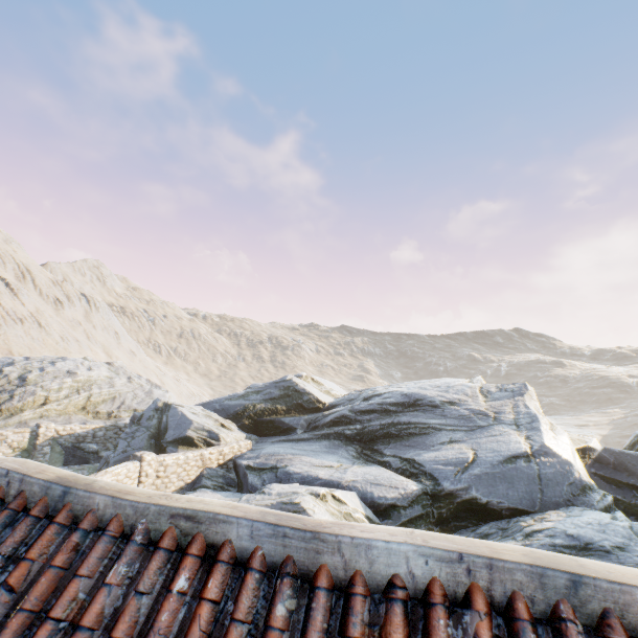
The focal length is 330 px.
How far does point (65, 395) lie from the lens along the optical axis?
78.3 ft

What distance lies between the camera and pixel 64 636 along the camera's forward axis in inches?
64.2

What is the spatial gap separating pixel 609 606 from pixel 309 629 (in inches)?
54.1

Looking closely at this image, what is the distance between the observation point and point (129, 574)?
1.82 meters

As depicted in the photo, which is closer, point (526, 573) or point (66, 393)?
point (526, 573)

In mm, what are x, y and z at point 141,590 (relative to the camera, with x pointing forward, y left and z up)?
(1719, 921, -1419)

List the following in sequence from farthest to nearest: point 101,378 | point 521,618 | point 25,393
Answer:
point 101,378 → point 25,393 → point 521,618

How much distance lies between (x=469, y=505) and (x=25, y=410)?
84.6 feet

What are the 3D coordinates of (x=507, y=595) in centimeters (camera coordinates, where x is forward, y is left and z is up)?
(156, -90, -133)

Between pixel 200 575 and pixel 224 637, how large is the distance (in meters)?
0.33

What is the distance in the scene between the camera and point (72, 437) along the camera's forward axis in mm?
18756

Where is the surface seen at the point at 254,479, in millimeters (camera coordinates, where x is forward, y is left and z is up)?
(13358, 2583, -6517)

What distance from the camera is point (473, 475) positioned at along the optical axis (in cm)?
1151

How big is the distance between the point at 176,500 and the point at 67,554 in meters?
0.61

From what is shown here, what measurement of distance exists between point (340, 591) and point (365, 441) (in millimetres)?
16195

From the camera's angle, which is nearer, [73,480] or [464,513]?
[73,480]

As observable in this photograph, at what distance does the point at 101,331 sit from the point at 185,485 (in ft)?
250

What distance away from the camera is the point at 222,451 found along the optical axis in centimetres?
1651

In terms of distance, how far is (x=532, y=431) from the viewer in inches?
533

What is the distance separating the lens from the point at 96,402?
82.6 ft

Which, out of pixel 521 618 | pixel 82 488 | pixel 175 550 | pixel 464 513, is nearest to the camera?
pixel 521 618

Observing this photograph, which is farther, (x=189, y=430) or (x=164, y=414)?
(x=164, y=414)

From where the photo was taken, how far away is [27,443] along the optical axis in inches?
678
